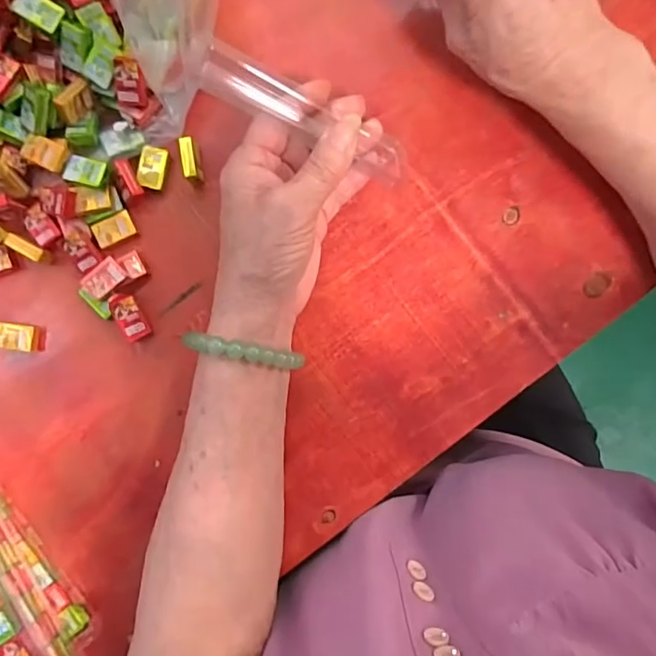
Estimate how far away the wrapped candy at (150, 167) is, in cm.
32.5
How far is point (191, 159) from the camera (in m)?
0.317
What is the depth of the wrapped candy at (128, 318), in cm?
32.3
